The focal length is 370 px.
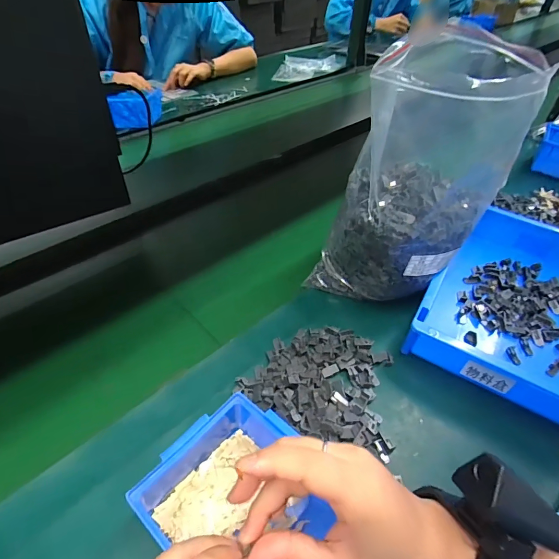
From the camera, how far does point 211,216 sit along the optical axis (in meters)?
0.70

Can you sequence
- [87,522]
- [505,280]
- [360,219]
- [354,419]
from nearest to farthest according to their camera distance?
1. [87,522]
2. [354,419]
3. [360,219]
4. [505,280]

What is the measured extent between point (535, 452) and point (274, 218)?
0.51 metres

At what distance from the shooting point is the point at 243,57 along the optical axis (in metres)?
1.31

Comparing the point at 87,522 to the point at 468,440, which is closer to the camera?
the point at 87,522

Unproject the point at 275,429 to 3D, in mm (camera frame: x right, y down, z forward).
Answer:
(-4, 134, 327)

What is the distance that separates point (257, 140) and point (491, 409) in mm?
809

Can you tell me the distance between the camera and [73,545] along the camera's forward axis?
30.5cm

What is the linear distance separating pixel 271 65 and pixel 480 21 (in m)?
1.09

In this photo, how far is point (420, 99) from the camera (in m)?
0.45

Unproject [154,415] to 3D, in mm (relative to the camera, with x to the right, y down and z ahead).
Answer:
(-132, 144, 389)

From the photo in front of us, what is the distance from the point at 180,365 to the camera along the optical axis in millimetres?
432

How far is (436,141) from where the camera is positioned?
459 mm

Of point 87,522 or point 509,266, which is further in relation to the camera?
point 509,266

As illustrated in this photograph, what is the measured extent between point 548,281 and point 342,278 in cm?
30.7

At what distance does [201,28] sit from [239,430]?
1.35 m

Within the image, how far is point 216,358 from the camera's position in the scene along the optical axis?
0.44 m

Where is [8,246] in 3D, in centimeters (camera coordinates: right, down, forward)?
(-41.7, -5.1, 57.1)

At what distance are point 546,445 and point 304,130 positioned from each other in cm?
78.5

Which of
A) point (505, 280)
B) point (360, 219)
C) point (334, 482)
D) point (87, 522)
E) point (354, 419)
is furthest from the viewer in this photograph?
point (505, 280)

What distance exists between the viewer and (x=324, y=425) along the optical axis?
0.37m

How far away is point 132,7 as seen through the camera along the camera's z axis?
1121mm

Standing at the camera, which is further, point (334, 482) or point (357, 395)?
point (357, 395)
